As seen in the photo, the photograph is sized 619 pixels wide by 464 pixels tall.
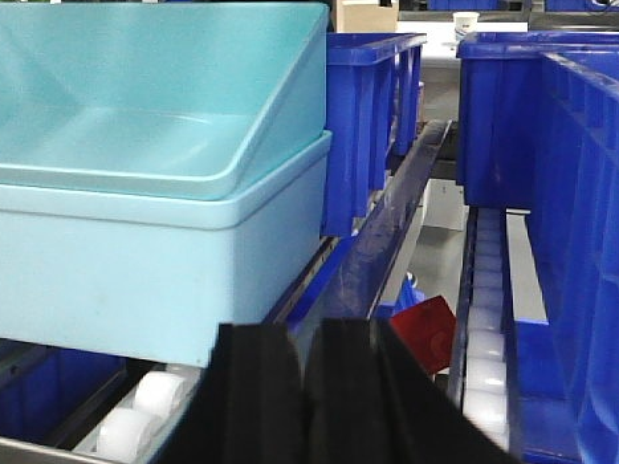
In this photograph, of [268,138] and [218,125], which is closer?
[268,138]

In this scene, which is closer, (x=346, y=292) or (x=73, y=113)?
(x=346, y=292)

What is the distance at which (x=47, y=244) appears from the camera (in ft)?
1.228

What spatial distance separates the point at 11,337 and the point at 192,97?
0.260 meters

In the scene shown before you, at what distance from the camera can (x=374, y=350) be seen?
0.108m

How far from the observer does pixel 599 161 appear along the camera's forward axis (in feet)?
1.050

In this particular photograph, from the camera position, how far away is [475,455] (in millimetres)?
81

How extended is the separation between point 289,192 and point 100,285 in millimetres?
138

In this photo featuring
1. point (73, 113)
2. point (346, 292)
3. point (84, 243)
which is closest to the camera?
point (84, 243)

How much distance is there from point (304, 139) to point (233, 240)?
14.6 centimetres

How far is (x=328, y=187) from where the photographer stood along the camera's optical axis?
0.553 meters

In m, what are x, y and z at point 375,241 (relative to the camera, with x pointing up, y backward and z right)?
(-0.009, -0.572, 0.058)

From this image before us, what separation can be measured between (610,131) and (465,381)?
0.569 feet

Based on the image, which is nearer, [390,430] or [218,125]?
[390,430]

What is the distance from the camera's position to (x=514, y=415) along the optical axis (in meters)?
0.365

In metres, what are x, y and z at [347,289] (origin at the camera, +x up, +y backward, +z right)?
(-0.043, -0.492, 0.029)

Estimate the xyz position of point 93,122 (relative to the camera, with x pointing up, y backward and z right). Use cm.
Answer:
(9.8, -58.1, -19.4)

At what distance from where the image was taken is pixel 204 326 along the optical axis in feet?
1.216

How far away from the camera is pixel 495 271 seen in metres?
0.542

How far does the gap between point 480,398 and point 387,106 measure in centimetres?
32.2

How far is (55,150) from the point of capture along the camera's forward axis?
537 millimetres

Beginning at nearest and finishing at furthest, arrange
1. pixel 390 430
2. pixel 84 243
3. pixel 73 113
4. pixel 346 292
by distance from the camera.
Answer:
pixel 390 430 < pixel 84 243 < pixel 346 292 < pixel 73 113

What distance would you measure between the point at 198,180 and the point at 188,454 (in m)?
0.260
